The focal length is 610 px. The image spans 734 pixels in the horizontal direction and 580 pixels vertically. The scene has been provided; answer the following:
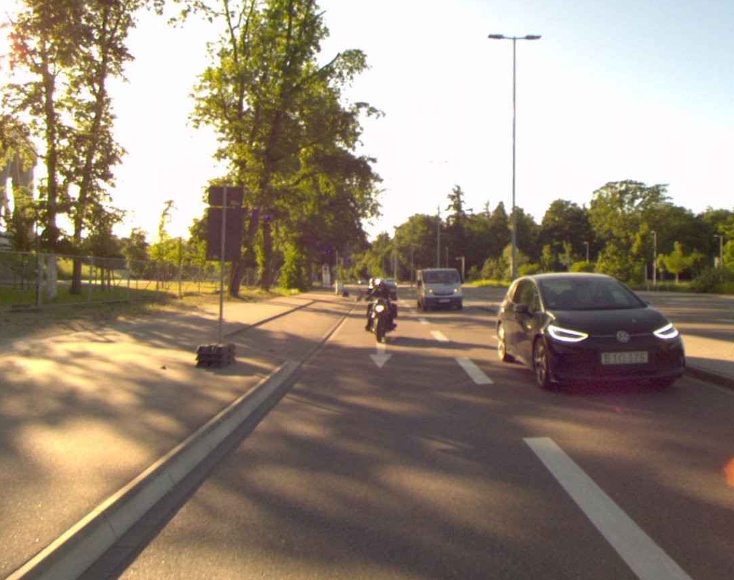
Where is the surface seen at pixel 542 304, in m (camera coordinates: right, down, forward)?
(2.97, 0.24, 10.12)

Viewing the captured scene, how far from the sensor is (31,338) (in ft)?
47.2

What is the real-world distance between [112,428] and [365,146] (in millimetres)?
42917

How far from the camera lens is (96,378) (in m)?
9.50

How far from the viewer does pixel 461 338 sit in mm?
16309

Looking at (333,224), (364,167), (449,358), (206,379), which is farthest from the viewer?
(333,224)

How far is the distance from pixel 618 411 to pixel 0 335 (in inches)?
536

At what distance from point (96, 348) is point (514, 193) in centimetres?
1944

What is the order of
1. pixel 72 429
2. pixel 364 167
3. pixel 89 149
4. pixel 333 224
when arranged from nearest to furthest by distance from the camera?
pixel 72 429, pixel 89 149, pixel 364 167, pixel 333 224

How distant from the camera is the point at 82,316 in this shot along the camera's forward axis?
2060 centimetres

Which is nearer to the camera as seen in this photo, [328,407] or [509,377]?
[328,407]

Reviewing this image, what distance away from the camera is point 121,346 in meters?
13.5

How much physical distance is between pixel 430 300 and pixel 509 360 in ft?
60.1

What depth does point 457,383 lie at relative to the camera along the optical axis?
9.55 m

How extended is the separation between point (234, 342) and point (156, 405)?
7943mm

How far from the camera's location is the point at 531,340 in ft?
27.8

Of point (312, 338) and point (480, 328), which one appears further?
point (480, 328)

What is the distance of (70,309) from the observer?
23.6 metres

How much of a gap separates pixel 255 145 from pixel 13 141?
14.0 m

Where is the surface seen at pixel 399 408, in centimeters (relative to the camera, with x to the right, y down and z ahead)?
(45, 154, 798)

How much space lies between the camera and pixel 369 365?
12028 mm

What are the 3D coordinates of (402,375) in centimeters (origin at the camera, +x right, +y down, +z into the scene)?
(65, 147, 1062)

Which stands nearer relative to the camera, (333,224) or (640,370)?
(640,370)
